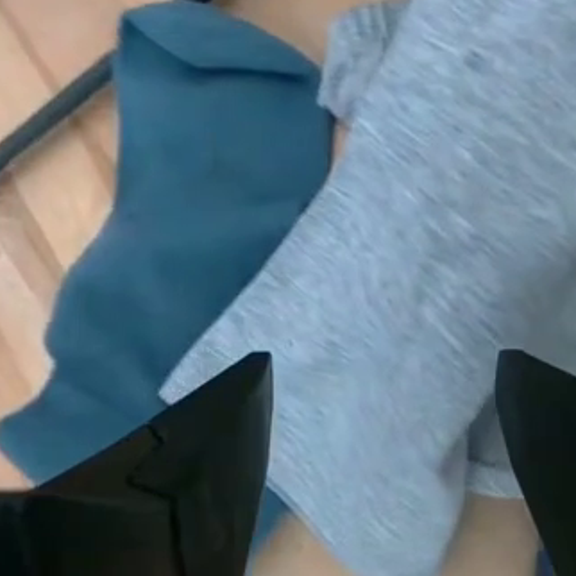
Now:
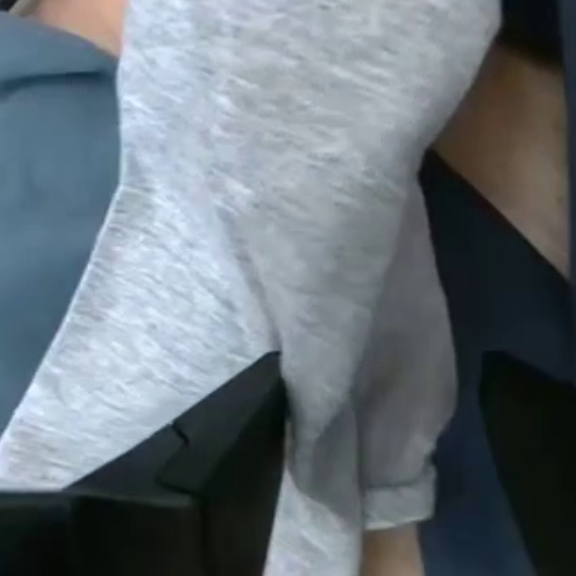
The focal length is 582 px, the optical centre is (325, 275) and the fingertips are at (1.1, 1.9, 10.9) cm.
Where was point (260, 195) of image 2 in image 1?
[477, 231]
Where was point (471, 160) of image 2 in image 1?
out of view
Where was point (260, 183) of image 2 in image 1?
[479, 222]
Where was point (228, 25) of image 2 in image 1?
[479, 99]
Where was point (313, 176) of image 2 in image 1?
[526, 229]
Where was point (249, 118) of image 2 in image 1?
[484, 174]
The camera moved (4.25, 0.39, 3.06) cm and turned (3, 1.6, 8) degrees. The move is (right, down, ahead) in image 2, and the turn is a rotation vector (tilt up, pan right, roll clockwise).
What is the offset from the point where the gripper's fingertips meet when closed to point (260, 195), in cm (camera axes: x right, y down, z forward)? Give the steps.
Same point in image 1: (477, 231)
Lens distortion: small
With the camera's turn undone = (477, 231) rotated by (-3, -1.6, -8) degrees = (454, 242)
Parallax in x = 454 - 260 = 194 px
Pixels from centre = 454 - 325 = 129 px
Depth = (focal length * move right - pixels from centre * move ahead) / parallax = (582 * 4.25 - 129 * 3.06) / 194 = (2473.5 - 394.74) / 194 = 2078.76 / 194 = 10.7 cm
Right of the camera = (x - centre x) * depth / focal length = (260 - 325) * 10.7 / 582 = -1.2 cm
Down from the camera = (y - centre y) * depth / focal length = (195 - 275) * 10.7 / 582 = -1.5 cm
Offset = (right, down, depth) - fingertips = (-1.2, -1.5, 10.7) - (1.1, 1.9, 10.9) = (-2.3, -3.4, -0.2) cm
Would closing now pinch that exact spot? no
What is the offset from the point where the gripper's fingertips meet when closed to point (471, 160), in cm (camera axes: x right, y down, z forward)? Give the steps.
Same point in image 1: out of view, so can't triangulate
Estimated depth: about 13.5 cm
Right of the camera = (x - centre x) * depth / focal length = (471 - 325) * 13.5 / 582 = 3.4 cm
Down from the camera = (y - centre y) * depth / focal length = (160 - 275) * 13.5 / 582 = -2.7 cm
Offset = (right, down, depth) - fingertips = (3.4, -2.7, 13.5) - (1.1, 1.9, 10.9) = (2.3, -4.6, 2.6) cm
Would closing now pinch that exact spot? no
